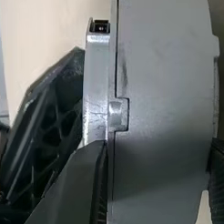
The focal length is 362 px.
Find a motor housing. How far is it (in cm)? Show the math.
Pixel: (158, 101)
Opposite edges: (83, 102), (218, 104)
Apparent size = √((218 - 83)² + (104 - 102)²) = 135 px
True size ≈ 3.4 cm
Depth = focal length × true size / apparent size = 362 × 3.4 / 135 = 9.1 cm
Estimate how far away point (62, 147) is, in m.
0.150
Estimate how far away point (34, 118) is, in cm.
14.0
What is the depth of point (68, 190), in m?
0.071
